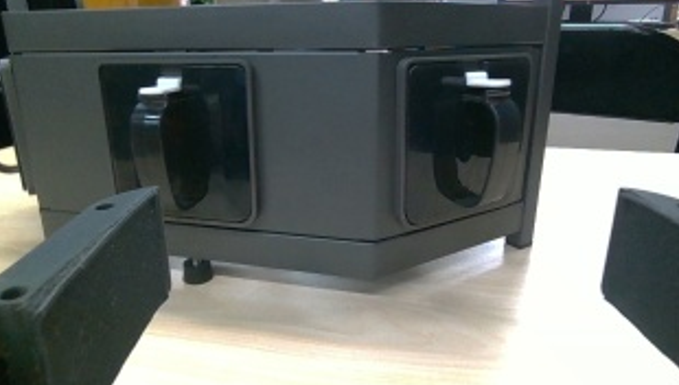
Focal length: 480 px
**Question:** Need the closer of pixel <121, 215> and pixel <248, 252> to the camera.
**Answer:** pixel <121, 215>

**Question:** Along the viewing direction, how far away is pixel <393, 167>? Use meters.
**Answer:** ~0.166 m

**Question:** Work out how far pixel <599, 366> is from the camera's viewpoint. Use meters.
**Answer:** ~0.146 m

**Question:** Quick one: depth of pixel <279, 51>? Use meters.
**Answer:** ~0.163 m

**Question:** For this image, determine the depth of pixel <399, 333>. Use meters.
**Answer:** ~0.163 m

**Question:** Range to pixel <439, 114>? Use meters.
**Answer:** ~0.170 m

